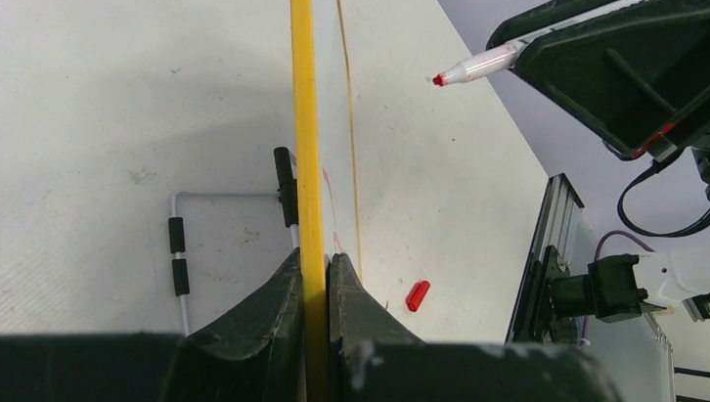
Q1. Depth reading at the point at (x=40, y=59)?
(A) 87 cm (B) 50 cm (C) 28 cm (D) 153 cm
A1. C

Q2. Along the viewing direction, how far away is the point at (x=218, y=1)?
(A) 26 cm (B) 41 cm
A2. B

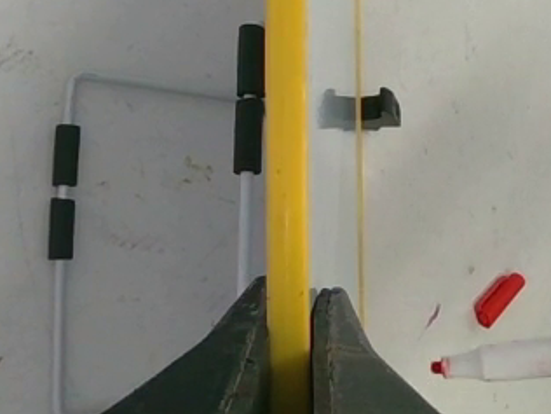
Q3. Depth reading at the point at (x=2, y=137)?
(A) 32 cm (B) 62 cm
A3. A

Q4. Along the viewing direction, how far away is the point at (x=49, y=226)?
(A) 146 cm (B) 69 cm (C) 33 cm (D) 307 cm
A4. C

